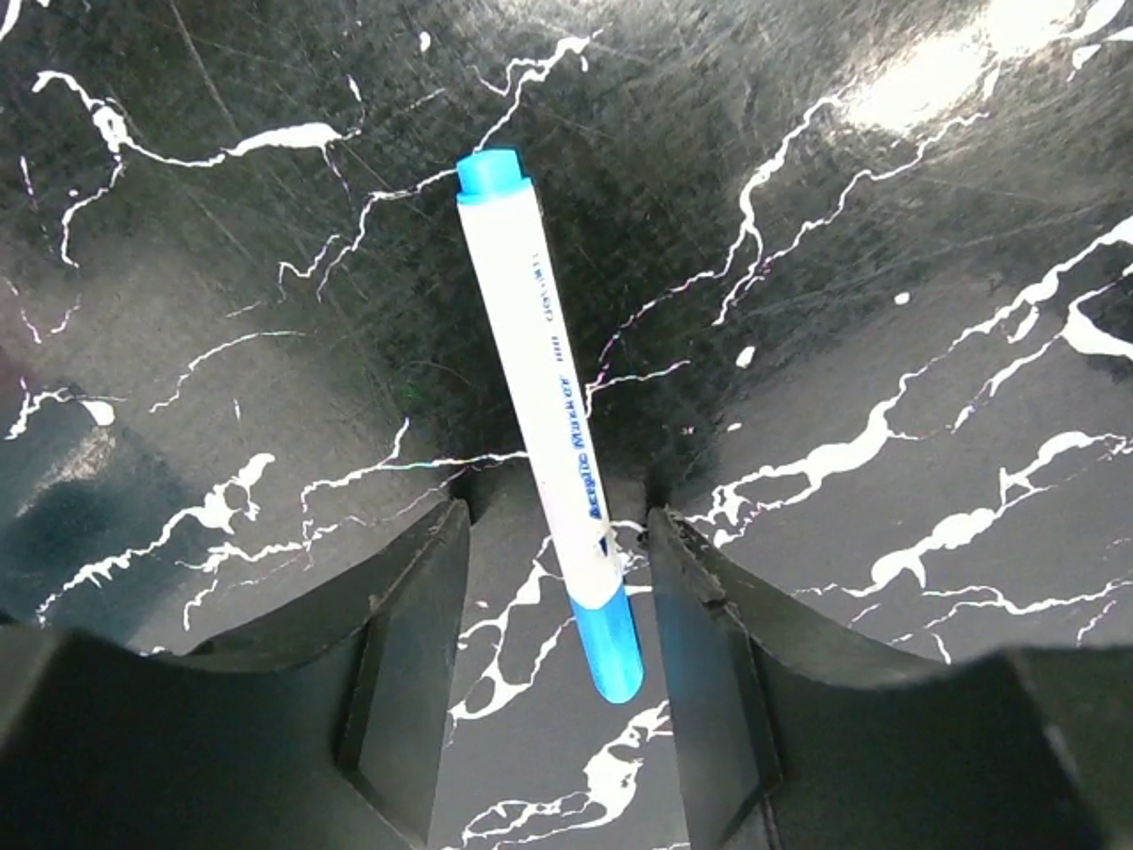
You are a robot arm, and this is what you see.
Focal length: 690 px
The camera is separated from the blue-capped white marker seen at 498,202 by 11 cm.
